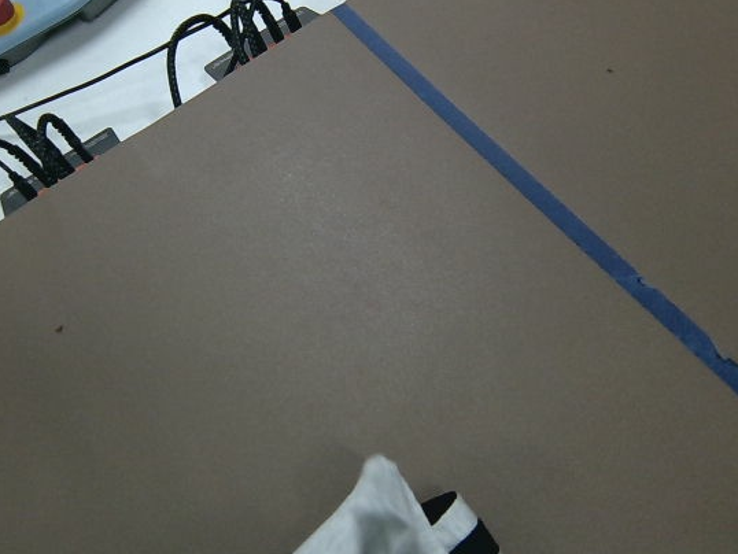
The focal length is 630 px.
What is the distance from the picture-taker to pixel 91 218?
321 millimetres

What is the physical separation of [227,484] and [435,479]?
0.08 meters

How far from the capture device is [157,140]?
340 mm

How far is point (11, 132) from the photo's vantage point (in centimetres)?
49.6

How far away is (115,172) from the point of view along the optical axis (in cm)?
33.3

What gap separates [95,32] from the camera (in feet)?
1.76

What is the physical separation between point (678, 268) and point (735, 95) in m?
0.10

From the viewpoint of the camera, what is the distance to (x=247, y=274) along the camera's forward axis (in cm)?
29.6

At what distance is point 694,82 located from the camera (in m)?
0.31

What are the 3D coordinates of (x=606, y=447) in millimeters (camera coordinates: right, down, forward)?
(90, 65, 244)

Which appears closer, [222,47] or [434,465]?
[434,465]

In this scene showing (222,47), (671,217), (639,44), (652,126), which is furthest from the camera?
(222,47)

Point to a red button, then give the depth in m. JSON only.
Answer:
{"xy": [2, 13], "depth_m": 0.498}

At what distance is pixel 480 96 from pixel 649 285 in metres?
0.13

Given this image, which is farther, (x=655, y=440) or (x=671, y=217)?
(x=671, y=217)

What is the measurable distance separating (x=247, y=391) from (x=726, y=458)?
0.614 ft

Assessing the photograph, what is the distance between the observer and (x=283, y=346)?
277 mm

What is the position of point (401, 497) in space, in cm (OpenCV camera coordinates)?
(1.1, 7.5, 21.7)
